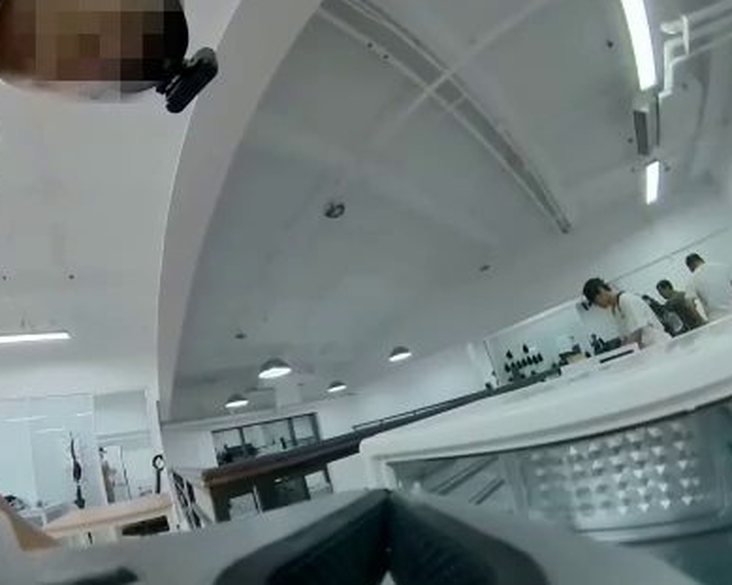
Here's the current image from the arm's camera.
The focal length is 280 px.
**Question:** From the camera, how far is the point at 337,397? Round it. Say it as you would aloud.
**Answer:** Twenty feet

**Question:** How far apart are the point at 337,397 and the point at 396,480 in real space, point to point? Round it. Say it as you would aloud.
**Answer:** Twenty-one feet

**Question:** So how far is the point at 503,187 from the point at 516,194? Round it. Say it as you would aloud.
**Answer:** One foot

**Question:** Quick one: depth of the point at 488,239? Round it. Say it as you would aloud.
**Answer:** Sixteen feet

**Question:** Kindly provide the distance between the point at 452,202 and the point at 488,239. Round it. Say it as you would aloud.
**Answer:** Five feet

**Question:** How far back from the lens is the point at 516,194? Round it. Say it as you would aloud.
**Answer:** Thirteen feet

